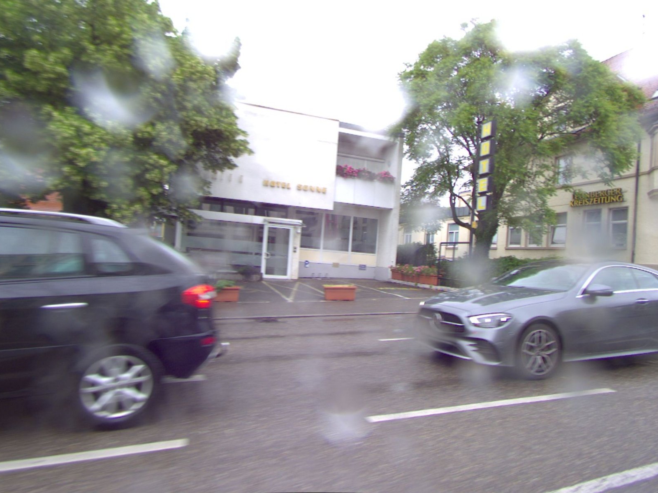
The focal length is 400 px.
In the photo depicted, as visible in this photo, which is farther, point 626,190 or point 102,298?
point 626,190

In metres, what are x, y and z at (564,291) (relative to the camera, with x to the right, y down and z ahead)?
(2.99, 0.55, 5.25)

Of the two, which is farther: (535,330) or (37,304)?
(535,330)

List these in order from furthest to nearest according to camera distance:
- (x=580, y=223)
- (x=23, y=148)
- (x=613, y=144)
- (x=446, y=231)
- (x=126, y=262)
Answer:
(x=446, y=231), (x=580, y=223), (x=613, y=144), (x=23, y=148), (x=126, y=262)

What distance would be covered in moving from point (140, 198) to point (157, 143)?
1.52 meters

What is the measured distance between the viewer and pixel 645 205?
20.2 m

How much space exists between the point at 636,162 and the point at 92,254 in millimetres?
24806

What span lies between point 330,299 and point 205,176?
8.18 m

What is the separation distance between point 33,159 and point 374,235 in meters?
14.9

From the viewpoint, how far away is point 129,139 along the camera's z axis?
974 centimetres

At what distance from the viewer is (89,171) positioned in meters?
9.08

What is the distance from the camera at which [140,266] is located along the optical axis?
10.9 feet

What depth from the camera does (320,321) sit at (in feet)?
64.6

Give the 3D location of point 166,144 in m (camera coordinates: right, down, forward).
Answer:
(-4.42, -2.65, 10.86)

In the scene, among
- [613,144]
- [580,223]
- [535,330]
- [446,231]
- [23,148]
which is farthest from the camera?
[446,231]

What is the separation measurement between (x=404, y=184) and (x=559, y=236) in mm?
12355

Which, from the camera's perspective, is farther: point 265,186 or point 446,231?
point 446,231

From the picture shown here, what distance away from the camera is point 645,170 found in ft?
66.6

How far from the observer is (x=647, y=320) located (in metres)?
5.75

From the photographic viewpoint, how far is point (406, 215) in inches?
920

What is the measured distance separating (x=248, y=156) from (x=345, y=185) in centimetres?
464

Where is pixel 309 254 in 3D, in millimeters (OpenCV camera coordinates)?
(-954, 349, 19728)

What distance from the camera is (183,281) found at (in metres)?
3.42
